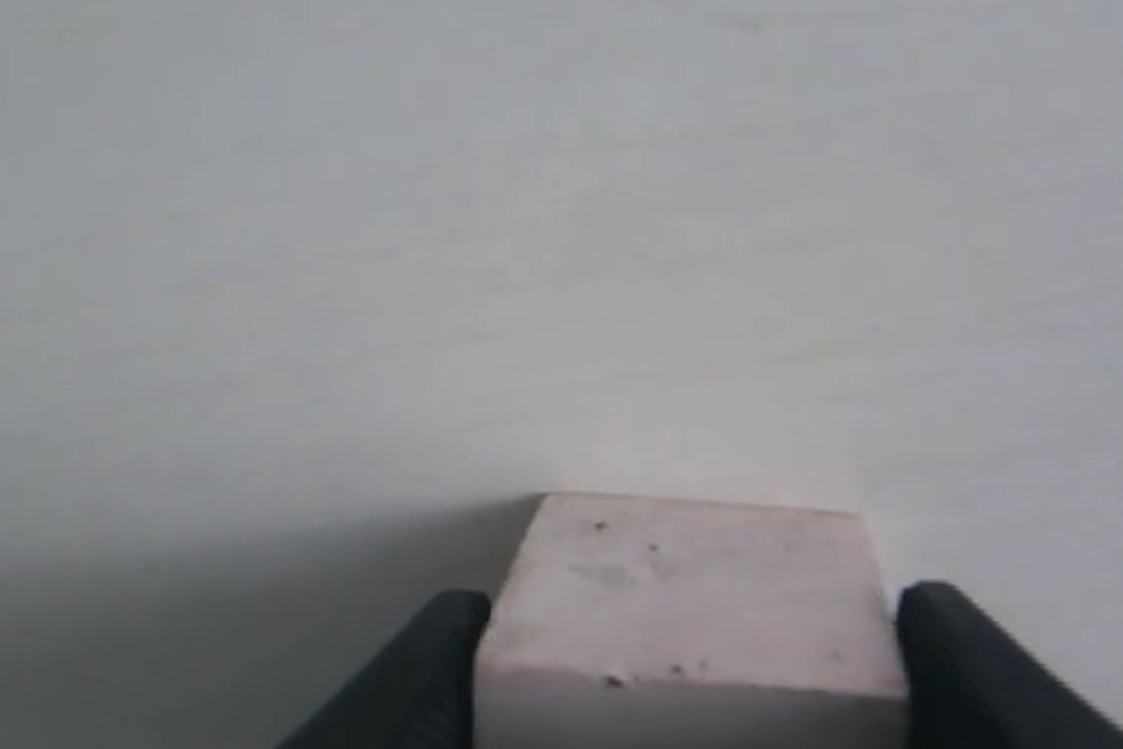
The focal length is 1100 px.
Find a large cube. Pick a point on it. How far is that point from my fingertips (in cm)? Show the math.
Where the fingertips would meet: at (696, 672), depth ≈ 12.0 cm
Large cube: at (693, 685), depth ≈ 10.1 cm
Ahead = object depth − fingertip depth = 10.1 − 12.0 = -1.9 cm
Right of the fingertips ≈ 0.0 cm
Down from the fingertips ≈ -0.4 cm
Total distance = √(ahead² + right² + down²) = √((-1.9)² + 0.0² + (-0.4)²) = 1.9 cm
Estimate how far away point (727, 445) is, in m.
0.136
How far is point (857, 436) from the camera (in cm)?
13.5
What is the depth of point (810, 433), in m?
0.135
